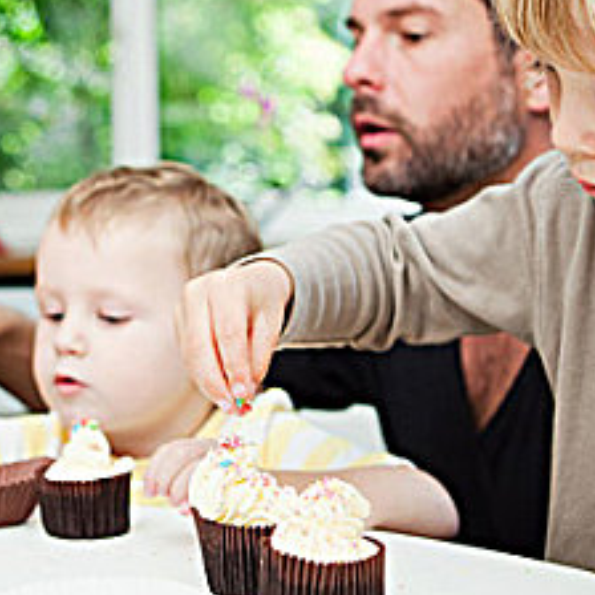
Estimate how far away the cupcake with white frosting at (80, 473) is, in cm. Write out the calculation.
Edge pixels: (86, 420), (86, 540)
Real span ≈ 10.4 cm
Span in pixels = 540 − 420 = 120 px
Focal length ≈ 1240 px
Distance from the camera = focal length × real span / span in pixels = 1240 × 10.4 / 120 = 107.5 cm
